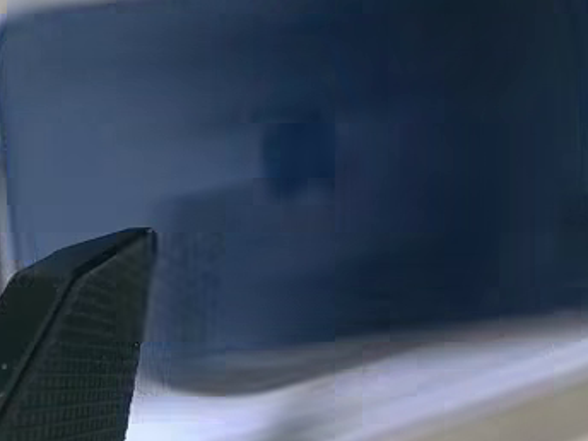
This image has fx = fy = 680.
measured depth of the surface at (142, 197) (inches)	4.6
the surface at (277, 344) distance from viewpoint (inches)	4.8
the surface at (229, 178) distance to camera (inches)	4.7
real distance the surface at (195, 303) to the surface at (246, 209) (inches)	0.7
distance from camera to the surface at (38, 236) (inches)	4.6
